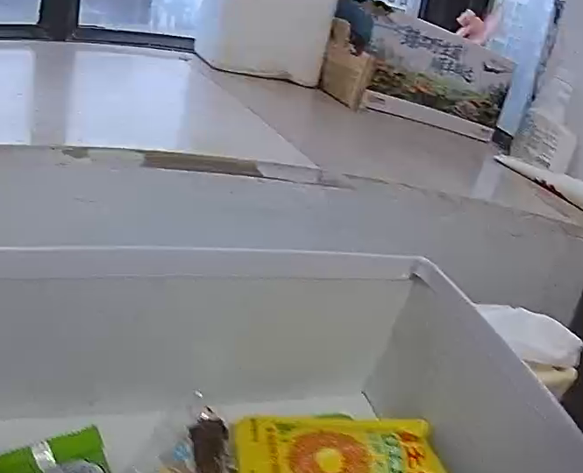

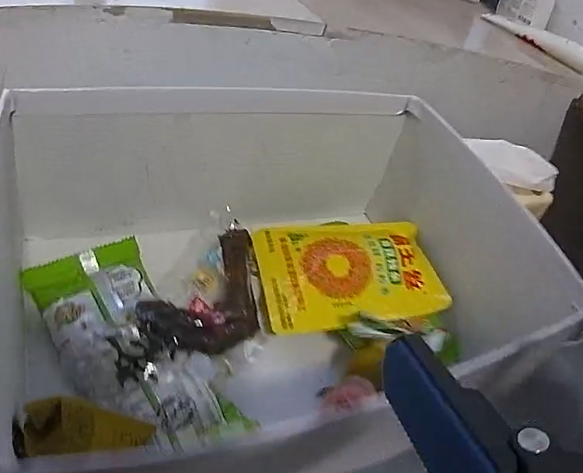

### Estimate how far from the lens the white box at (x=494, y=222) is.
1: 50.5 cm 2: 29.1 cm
2

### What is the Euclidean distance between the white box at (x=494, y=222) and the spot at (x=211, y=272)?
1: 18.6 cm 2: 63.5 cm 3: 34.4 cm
1

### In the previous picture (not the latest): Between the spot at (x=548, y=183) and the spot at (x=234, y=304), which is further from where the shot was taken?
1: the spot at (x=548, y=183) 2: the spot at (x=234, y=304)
1

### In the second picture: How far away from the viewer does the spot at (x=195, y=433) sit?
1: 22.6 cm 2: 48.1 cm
1

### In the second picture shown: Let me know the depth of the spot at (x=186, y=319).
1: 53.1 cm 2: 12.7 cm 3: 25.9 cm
3

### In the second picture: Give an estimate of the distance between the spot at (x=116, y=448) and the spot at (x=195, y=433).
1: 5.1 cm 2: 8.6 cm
1

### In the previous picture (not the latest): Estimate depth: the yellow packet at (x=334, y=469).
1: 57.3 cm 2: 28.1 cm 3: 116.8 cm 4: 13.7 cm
2

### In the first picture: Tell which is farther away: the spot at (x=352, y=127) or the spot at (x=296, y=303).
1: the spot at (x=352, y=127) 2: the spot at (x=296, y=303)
1

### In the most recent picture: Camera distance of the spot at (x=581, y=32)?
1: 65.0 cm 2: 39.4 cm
1

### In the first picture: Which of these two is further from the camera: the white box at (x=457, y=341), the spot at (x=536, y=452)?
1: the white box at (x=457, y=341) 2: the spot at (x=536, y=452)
1

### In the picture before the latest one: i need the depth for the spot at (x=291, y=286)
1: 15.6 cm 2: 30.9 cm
2

